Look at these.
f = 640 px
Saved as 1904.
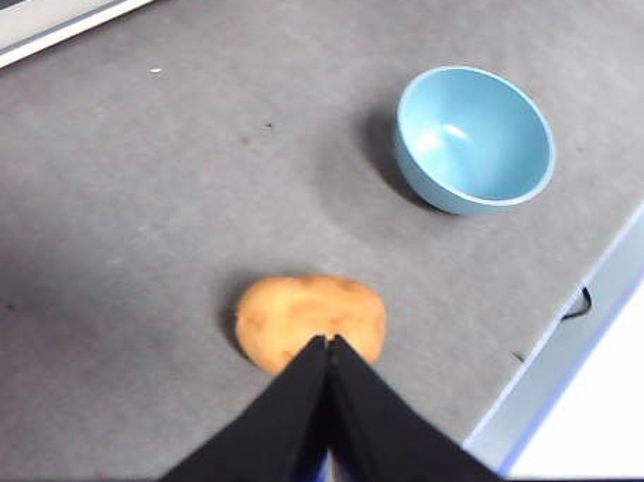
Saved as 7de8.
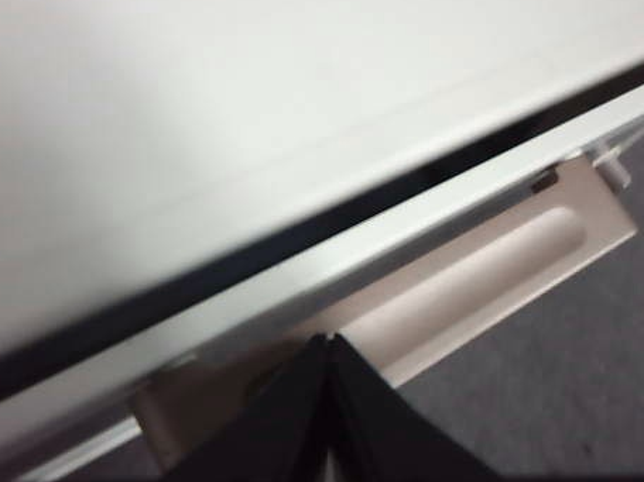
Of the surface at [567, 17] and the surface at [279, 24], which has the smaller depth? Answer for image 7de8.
Between the surface at [567, 17] and the surface at [279, 24], the one more in the foreground is the surface at [279, 24].
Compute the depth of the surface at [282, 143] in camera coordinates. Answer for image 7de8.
The range from the camera to the surface at [282, 143] is 0.134 meters.
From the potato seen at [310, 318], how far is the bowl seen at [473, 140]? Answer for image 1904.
A straight line from the potato seen at [310, 318] to the bowl seen at [473, 140] would be 0.231 meters long.
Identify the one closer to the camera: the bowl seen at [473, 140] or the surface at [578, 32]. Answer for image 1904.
Between the bowl seen at [473, 140] and the surface at [578, 32], the one more in the foreground is the bowl seen at [473, 140].
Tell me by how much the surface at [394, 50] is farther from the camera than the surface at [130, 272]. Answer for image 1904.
Relative to the camera, the surface at [394, 50] is deeper than the surface at [130, 272] by 0.143 meters.
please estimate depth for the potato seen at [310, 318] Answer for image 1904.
The distance from the camera to the potato seen at [310, 318] is 0.375 meters.
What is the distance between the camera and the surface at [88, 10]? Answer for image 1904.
The distance from the camera to the surface at [88, 10] is 0.453 meters.
